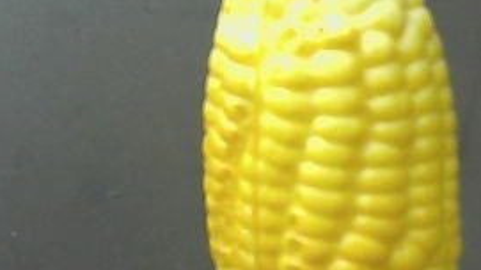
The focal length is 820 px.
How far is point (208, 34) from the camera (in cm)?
26.2
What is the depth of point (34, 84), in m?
0.269
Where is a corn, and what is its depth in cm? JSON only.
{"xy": [331, 167], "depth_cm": 12.7}
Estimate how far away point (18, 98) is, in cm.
27.0
